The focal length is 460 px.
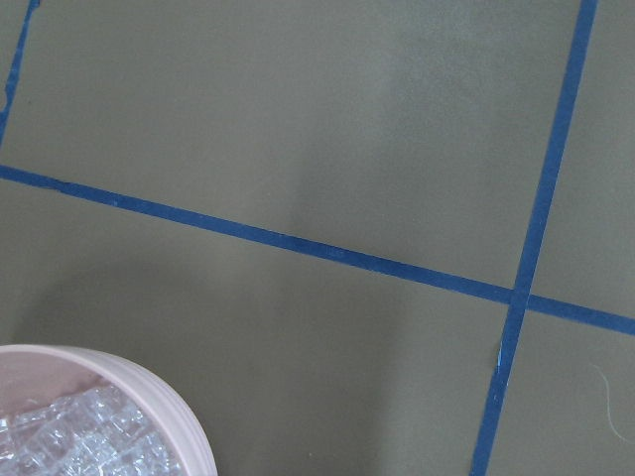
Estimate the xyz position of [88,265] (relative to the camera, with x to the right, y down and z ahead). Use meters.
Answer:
(-0.171, 0.021, 0.340)

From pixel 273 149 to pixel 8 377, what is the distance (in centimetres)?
22.2

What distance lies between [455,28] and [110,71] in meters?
0.25

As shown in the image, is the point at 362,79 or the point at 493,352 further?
the point at 362,79

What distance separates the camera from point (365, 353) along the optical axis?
0.31 meters

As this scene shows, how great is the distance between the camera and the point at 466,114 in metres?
0.31

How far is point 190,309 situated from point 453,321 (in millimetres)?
182

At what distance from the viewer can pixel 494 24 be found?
30.7 cm

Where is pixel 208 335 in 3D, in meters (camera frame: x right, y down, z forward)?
(-0.077, 0.070, 0.323)

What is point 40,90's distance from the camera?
355 millimetres

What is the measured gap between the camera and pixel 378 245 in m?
0.31

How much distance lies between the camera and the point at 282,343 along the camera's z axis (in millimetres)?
315

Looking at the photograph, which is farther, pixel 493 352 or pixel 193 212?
pixel 193 212

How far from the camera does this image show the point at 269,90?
12.90 inches

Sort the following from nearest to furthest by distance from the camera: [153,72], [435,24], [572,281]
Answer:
[572,281]
[435,24]
[153,72]

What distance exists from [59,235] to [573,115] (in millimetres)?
372

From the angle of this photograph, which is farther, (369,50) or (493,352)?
(369,50)

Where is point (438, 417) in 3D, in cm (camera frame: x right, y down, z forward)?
(7.7, 11.8, 29.7)

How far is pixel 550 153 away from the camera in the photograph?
0.30 m

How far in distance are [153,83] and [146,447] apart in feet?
0.82

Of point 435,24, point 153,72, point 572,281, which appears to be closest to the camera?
point 572,281

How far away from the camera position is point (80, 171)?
34.6cm
